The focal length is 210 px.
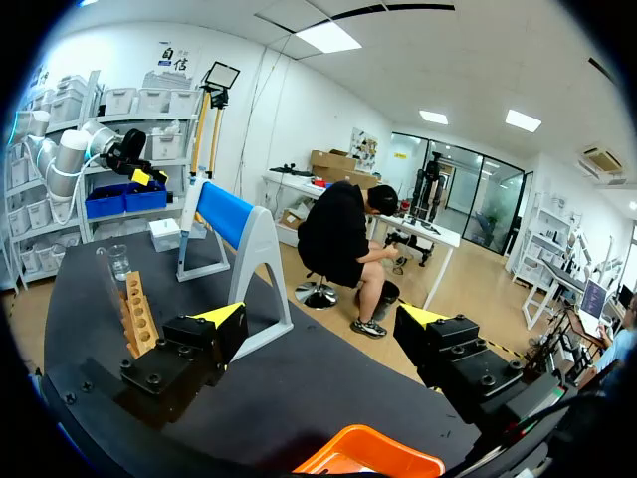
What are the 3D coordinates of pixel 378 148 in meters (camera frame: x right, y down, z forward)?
(1.460, -2.187, 5.061)

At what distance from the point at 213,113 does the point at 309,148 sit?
1791 millimetres

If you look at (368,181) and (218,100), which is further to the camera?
(368,181)

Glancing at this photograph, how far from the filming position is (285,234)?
249.1cm

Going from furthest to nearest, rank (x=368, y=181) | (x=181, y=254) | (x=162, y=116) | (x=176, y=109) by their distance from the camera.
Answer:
(x=368, y=181)
(x=176, y=109)
(x=162, y=116)
(x=181, y=254)

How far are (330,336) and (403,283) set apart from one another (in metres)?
2.007

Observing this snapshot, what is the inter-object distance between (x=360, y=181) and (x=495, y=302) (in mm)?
2765

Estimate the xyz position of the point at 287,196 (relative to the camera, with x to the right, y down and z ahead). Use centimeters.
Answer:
(-57.4, -57.6, 331.5)

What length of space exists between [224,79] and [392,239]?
9.594 feet

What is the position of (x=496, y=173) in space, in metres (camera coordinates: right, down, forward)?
(4.342, -1.471, 3.771)

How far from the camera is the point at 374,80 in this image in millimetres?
2755

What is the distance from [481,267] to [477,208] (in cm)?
210.0

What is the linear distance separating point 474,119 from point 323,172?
3145mm

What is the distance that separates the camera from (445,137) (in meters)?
4.453

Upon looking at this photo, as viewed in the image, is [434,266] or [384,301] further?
[434,266]

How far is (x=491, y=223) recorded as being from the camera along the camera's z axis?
4087 millimetres

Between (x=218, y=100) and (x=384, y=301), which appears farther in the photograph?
(x=218, y=100)

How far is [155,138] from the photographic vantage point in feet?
3.886

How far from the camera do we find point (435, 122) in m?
3.983

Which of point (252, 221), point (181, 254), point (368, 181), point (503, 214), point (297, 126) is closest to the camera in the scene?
point (252, 221)

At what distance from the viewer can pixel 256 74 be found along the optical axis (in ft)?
6.873

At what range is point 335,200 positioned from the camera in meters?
1.223

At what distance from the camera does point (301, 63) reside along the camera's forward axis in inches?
97.64
